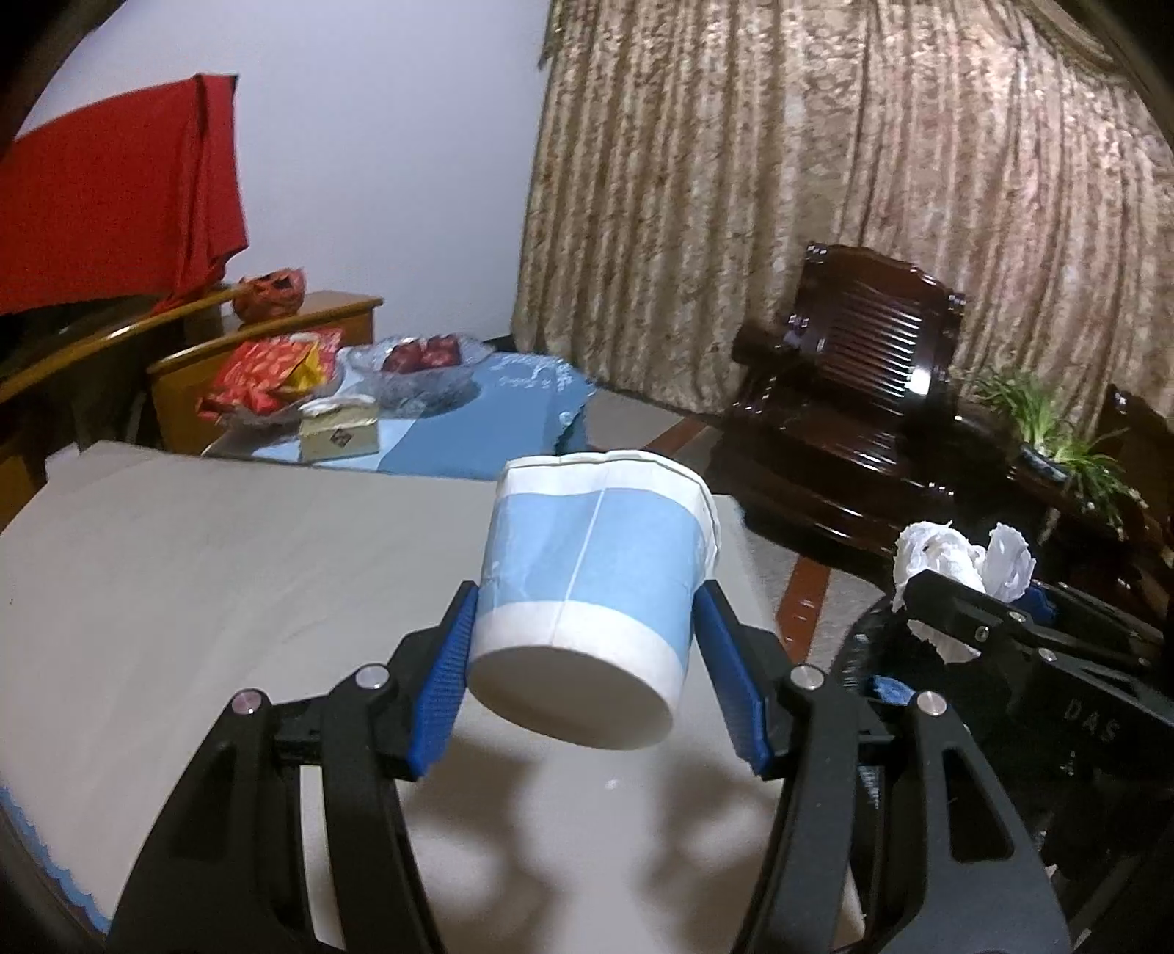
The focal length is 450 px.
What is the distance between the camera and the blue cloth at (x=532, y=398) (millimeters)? 818
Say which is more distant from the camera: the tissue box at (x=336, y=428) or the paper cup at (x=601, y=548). tissue box
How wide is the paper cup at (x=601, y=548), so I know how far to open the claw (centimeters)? 5.2
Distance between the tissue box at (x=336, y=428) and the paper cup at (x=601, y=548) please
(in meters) 0.562
